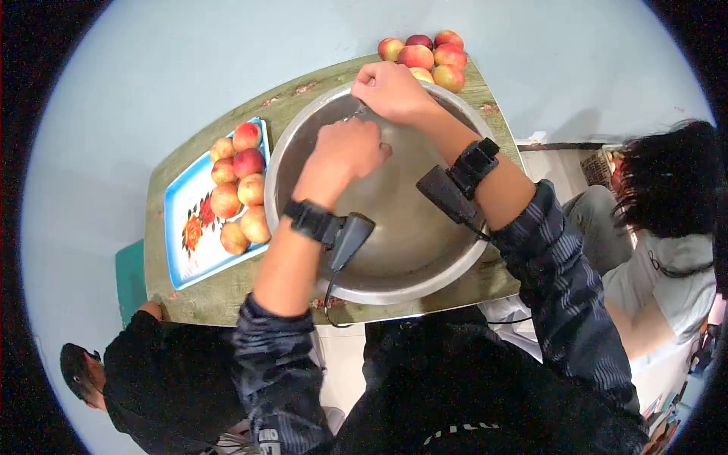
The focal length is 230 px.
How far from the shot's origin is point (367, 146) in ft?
0.88

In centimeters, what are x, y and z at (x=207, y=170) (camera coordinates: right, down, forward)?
(-46.2, -19.1, 49.0)

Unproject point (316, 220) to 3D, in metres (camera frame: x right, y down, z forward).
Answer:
(-0.064, -0.021, 0.240)

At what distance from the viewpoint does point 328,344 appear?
1.16 meters

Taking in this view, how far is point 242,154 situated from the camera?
1.369 ft

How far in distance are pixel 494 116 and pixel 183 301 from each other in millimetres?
893

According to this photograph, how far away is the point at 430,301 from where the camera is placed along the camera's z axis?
36.9 cm

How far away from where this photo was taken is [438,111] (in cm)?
23.9

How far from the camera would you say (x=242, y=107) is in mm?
498

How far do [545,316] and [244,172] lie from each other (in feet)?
1.86

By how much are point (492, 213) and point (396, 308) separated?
22.6 centimetres

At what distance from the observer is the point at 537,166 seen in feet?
3.35

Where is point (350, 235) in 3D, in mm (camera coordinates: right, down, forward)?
(-29, -6, 256)

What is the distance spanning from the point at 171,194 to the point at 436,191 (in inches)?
28.19

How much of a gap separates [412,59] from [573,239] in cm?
43.9

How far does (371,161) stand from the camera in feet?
0.89

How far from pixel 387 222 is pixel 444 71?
0.32 metres

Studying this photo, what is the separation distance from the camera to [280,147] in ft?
1.09
